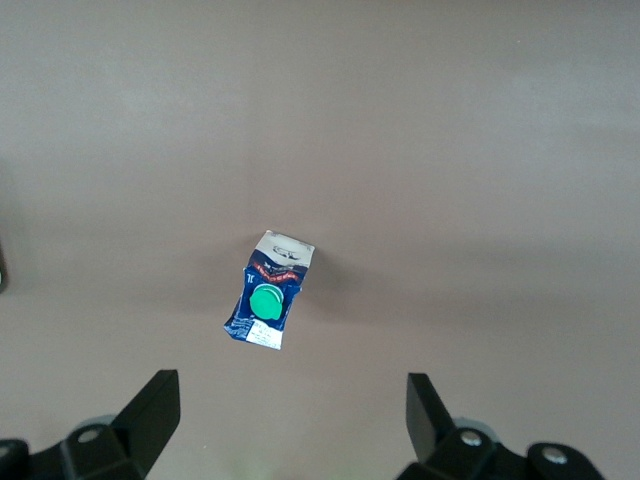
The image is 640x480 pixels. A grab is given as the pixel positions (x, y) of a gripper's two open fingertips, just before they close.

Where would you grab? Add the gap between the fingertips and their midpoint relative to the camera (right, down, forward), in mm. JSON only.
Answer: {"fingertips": [[230, 288], [307, 306]], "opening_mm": 83, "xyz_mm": [-56, 59, 409]}

